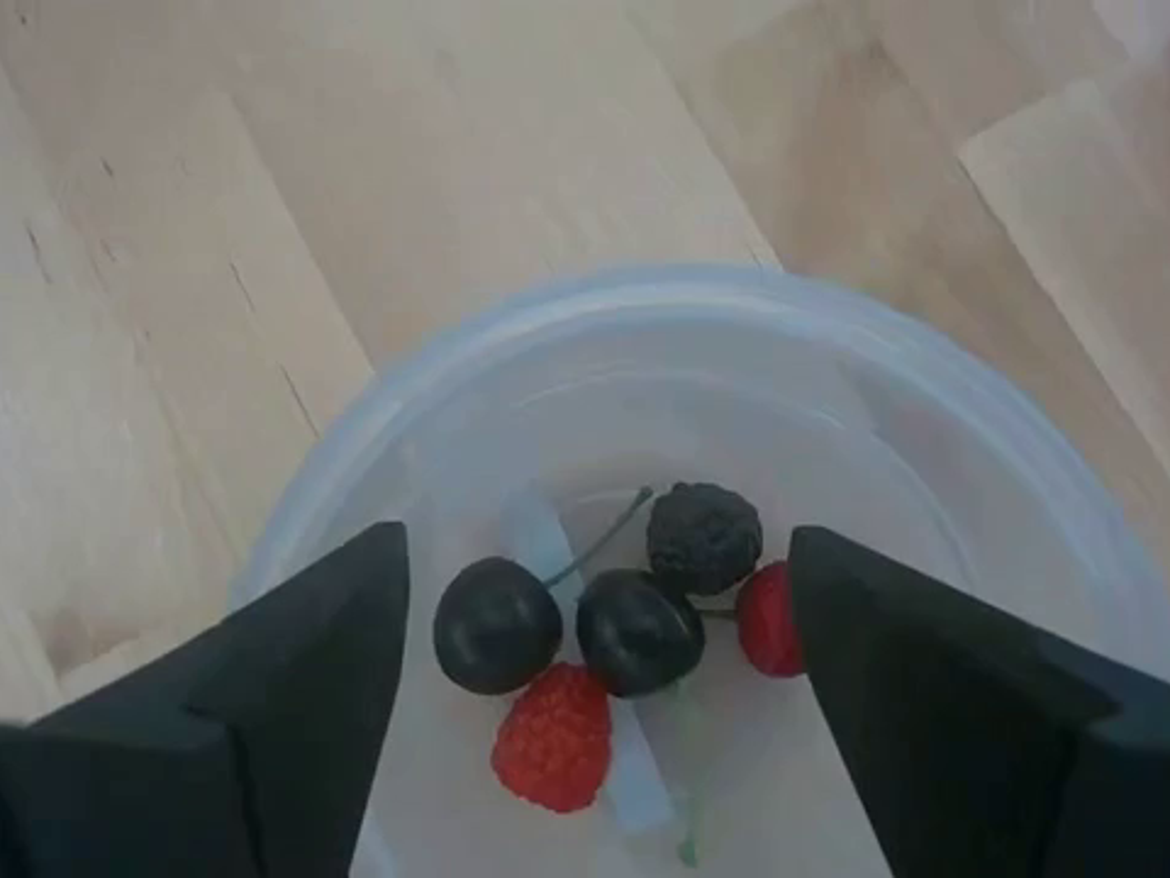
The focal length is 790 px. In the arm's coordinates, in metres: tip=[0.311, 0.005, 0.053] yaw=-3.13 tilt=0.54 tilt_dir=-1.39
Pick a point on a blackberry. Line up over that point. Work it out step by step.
Blackberry: pixel (703, 535)
Spot straight below the gripper: (615, 570)
Error right in the picture ≈ 0.016 m
Error up in the picture ≈ 0.007 m
Picture right, in the arm's axes = (cos(yaw), sin(yaw)) = (cos(-3.13), sin(-3.13)) = (-1.000, -0.012)
Picture up, in the arm's axes = (-sin(yaw), cos(yaw)) = (0.012, -1.000)
Move = error right × picture right + error up × picture up = 0.016 × (-1.000, -0.012) + 0.007 × (0.012, -1.000) = (-0.016, -0.007) m
New position = tip + move = (0.311, 0.005) + (-0.016, -0.007) = (0.295, -0.002) m
Length of the move = √((-0.016)² + (-0.007)²) = 0.017 m
Already lined up (within 0.02 m)? 0.017 < 0.02, so yes
